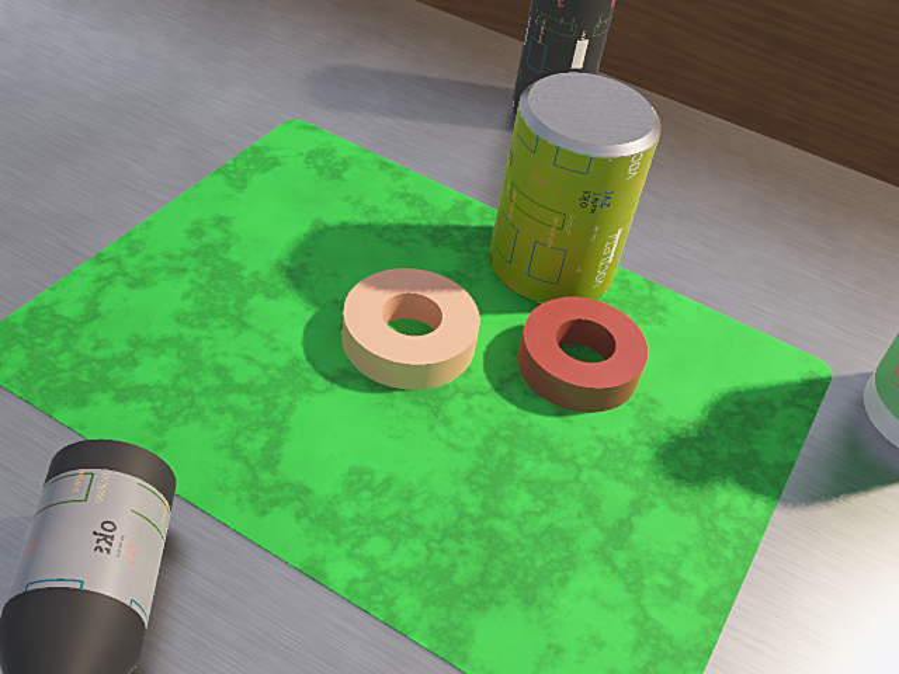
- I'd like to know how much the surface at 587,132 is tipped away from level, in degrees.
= 0
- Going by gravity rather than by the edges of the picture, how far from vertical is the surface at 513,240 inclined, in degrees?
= 0
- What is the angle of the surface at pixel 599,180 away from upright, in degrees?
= 0
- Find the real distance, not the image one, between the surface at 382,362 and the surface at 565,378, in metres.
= 0.09
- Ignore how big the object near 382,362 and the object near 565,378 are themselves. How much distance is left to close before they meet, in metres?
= 0.02
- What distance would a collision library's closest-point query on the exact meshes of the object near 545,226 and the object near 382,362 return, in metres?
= 0.03
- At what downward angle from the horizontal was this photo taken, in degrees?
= 45
